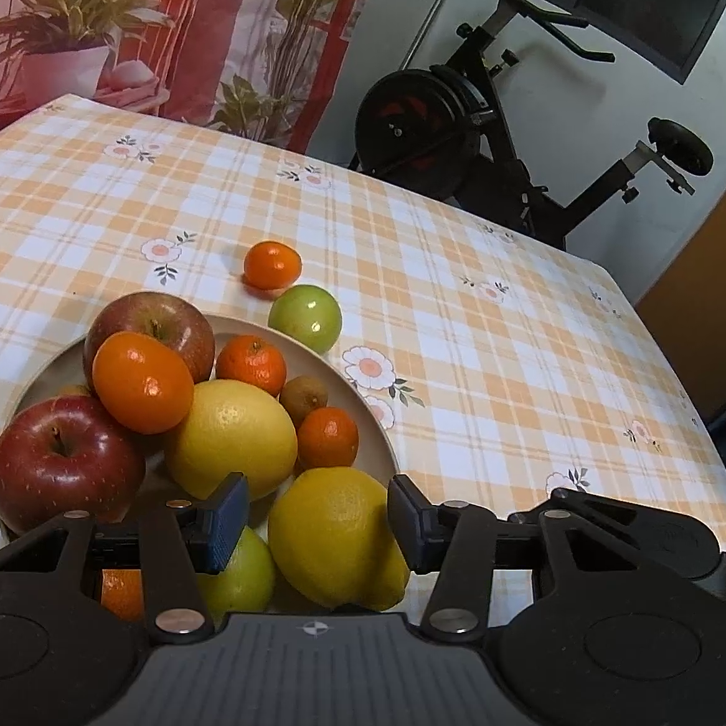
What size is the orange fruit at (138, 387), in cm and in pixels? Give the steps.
Physical size ≈ 3.4 cm
Edges: (117, 421), (165, 345)
Apparent size = √((165 - 117)² + (421 - 345)²) = 90 px
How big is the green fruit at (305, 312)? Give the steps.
Physical size ≈ 4.3 cm
Edges: (278, 298), (340, 331)
Apparent size = √((340 - 278)² + (331 - 298)²) = 70 px
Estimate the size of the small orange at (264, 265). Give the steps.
Physical size ≈ 4.0 cm
Edges: (244, 265), (301, 265)
Apparent size = 301 - 244 = 57 px
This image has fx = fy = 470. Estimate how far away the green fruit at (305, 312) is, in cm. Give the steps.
Distance from the camera = focal length × physical size / apparent size = 470 × 4.3 / 70 = 28.9 cm
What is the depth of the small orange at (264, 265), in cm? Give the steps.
Distance from the camera = focal length × physical size / apparent size = 470 × 4.0 / 57 = 33.0 cm
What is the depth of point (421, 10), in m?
1.27
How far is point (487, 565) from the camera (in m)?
0.07
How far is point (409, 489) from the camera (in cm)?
13.1
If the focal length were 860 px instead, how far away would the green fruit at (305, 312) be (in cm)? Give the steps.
Distance from the camera = focal length × physical size / apparent size = 860 × 4.3 / 70 = 52.8 cm
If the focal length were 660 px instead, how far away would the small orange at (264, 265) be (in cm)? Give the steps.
Distance from the camera = focal length × physical size / apparent size = 660 × 4.0 / 57 = 46.3 cm
